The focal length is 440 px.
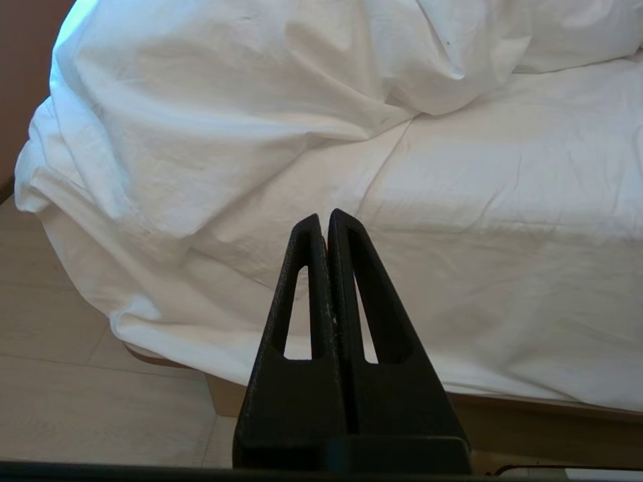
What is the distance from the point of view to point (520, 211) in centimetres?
40.0

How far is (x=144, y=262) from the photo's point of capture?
45.9 centimetres

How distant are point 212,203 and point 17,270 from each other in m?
0.97

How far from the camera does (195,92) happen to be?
0.39m

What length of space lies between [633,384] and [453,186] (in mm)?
289

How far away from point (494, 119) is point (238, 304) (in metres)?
0.34

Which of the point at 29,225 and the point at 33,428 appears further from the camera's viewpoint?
the point at 29,225

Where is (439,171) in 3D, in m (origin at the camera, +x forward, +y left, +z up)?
(0.414, -0.108, 0.064)

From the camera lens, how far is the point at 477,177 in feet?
1.34

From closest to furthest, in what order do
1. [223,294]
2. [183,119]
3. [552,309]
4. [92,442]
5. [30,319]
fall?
[183,119] < [552,309] < [223,294] < [92,442] < [30,319]

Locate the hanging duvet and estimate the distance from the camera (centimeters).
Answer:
(233, 100), 39.1 centimeters

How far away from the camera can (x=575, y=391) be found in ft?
1.58

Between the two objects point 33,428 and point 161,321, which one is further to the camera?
point 33,428

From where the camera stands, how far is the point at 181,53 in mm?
380

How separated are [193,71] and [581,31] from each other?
42.2 centimetres

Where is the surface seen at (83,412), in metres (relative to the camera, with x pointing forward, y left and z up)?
(0.792, 0.453, -0.327)

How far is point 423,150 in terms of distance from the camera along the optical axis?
42.5cm

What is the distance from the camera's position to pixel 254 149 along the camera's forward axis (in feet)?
1.26
